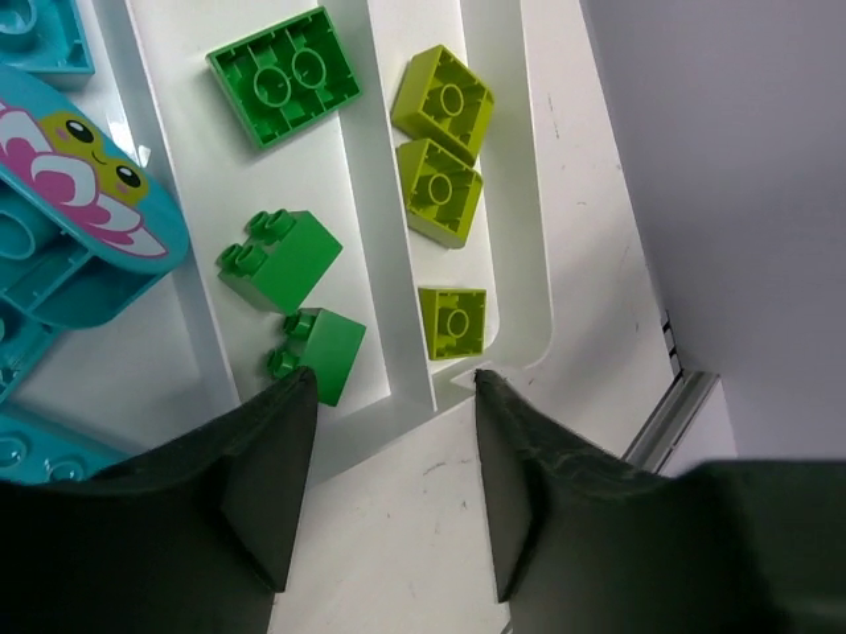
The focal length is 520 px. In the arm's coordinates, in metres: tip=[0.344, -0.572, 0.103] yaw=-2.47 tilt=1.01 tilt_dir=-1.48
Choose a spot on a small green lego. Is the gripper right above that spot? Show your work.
Small green lego: at (274, 270)
Where the gripper would land: (300, 356)
Error right in the picture ≈ -0.015 m
Error up in the picture ≈ 0.031 m
Picture right, in the arm's axes = (cos(yaw), sin(yaw)) = (cos(-2.47), sin(-2.47)) = (-0.783, -0.622)
Picture up, in the arm's axes = (-sin(yaw), cos(yaw)) = (0.622, -0.783)
Move = error right × picture right + error up × picture up = -0.015 × (-0.783, -0.622) + 0.031 × (0.622, -0.783) = (0.031, -0.015) m
New position = tip + move = (0.344, -0.572) + (0.031, -0.015) = (0.375, -0.587) m
Distance to move = √(0.031² + (-0.015)²) = 0.034 m
Lined up (within 0.02 m)? 0.034 ≥ 0.02, so no
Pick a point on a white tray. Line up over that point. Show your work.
White tray: at (336, 171)
Where the gripper would land: (300, 356)
Error right in the picture ≈ 0.027 m
Error up in the picture ≈ 0.072 m
Picture right, in the arm's axes = (cos(yaw), sin(yaw)) = (cos(-2.47), sin(-2.47)) = (-0.783, -0.622)
Picture up, in the arm's axes = (-sin(yaw), cos(yaw)) = (0.622, -0.783)
Move = error right × picture right + error up × picture up = 0.027 × (-0.783, -0.622) + 0.072 × (0.622, -0.783) = (0.024, -0.073) m
New position = tip + move = (0.344, -0.572) + (0.024, -0.073) = (0.368, -0.645) m
Distance to move = √(0.024² + (-0.073)²) = 0.077 m
Lined up to begin with (within 0.02 m)? 0.077 ≥ 0.02, so no
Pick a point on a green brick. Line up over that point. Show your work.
Green brick: at (454, 311)
Where the gripper would land: (300, 356)
Error right in the picture ≈ 0.074 m
Error up in the picture ≈ 0.013 m
Picture right, in the arm's axes = (cos(yaw), sin(yaw)) = (cos(-2.47), sin(-2.47)) = (-0.783, -0.622)
Picture up, in the arm's axes = (-sin(yaw), cos(yaw)) = (0.622, -0.783)
Move = error right × picture right + error up × picture up = 0.074 × (-0.783, -0.622) + 0.013 × (0.622, -0.783) = (-0.050, -0.056) m
New position = tip + move = (0.344, -0.572) + (-0.050, -0.056) = (0.294, -0.628) m
Distance to move = √((-0.050)² + (-0.056)²) = 0.075 m
Lined up to begin with (within 0.02 m)? 0.075 ≥ 0.02, so no
